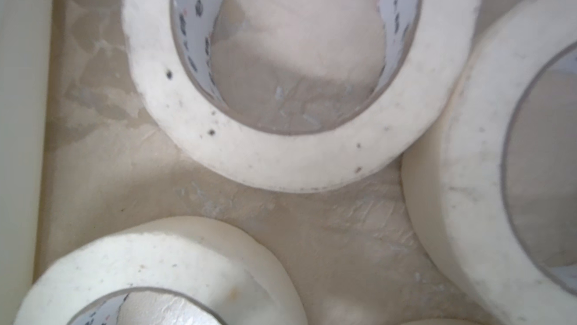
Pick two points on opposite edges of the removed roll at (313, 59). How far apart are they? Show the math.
True size: about 10.9 cm
Edge pixels: (129, 59), (465, 59)
Apparent size = 465 - 129 = 336 px
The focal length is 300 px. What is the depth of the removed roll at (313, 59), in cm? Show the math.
Depth = focal length * true size / apparent size = 300 * 10.9 / 336 = 9.7 cm
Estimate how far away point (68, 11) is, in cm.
13.9
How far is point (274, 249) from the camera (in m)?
0.136
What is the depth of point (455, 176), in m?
0.093
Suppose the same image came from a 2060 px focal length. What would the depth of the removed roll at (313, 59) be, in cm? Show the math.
Depth = focal length * true size / apparent size = 2060 * 10.9 / 336 = 66.8 cm
